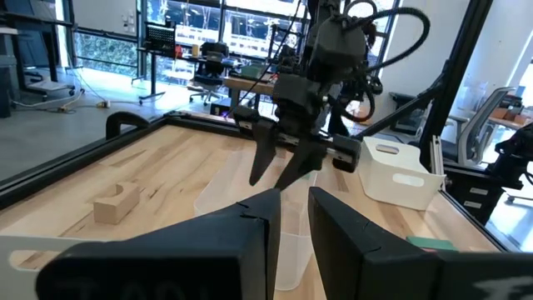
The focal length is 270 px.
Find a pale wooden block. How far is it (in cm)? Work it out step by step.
Location: (113, 207)
Edges: (97, 221), (134, 184)
Span in pixels = sqrt((134 - 97)^2 + (221 - 184)^2) = 52 px
True span ≈ 6.8 cm
Distance from the camera = focal length * true span / span in pixels = 270 * 6.8 / 52 = 35.3 cm
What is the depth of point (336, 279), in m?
0.07
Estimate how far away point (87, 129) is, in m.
2.73
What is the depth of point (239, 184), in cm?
50.6
